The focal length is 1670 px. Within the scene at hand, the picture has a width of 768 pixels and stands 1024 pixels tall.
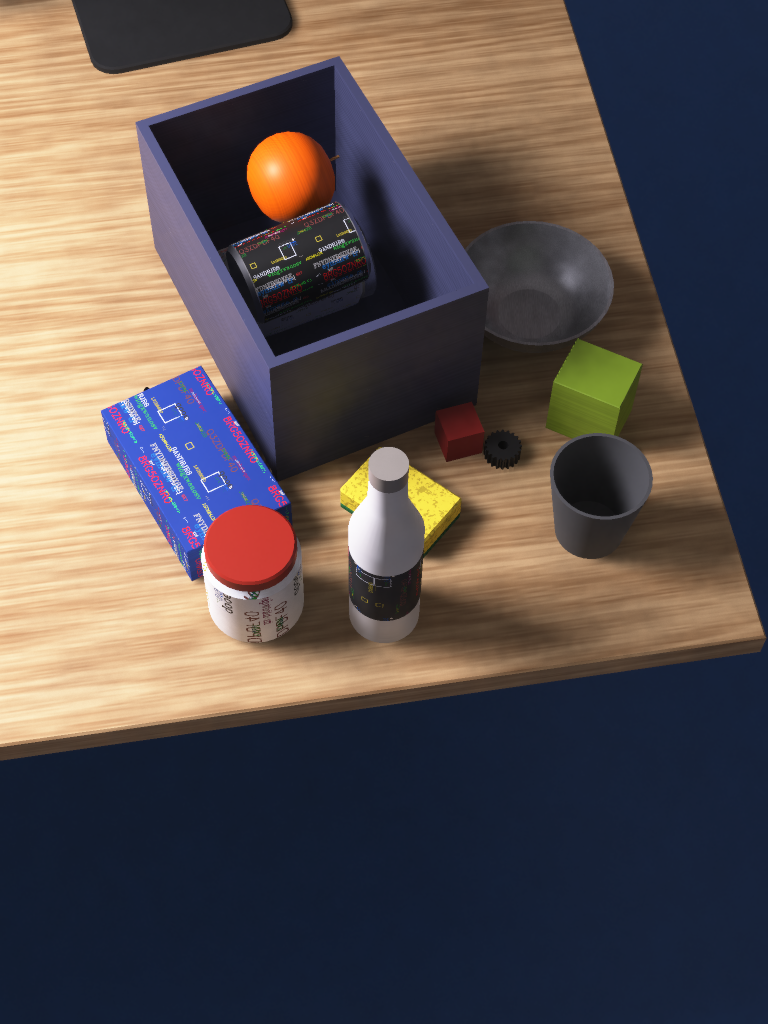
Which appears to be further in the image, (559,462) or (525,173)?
(525,173)

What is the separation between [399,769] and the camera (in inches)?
86.30

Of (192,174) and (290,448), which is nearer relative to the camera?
(290,448)

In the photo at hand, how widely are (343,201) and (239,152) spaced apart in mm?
138

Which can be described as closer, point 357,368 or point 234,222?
point 357,368

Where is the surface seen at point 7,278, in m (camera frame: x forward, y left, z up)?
(1.608, 0.363, 0.225)

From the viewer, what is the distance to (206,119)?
1510 mm

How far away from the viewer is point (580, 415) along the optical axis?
1.49m

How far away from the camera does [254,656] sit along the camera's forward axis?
140.0cm

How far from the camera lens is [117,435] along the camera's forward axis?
4.772 ft

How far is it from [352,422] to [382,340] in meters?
0.11

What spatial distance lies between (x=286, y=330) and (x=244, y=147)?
175 millimetres

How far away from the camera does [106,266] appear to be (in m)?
1.62

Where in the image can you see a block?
(459,431)

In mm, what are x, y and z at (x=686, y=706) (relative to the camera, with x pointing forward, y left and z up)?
(2246, -407, -262)

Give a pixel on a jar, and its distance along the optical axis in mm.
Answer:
[253, 573], 1325 mm

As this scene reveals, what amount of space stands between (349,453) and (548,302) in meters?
0.26

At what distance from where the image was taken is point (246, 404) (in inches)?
58.75

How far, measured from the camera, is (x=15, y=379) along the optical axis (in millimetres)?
1546
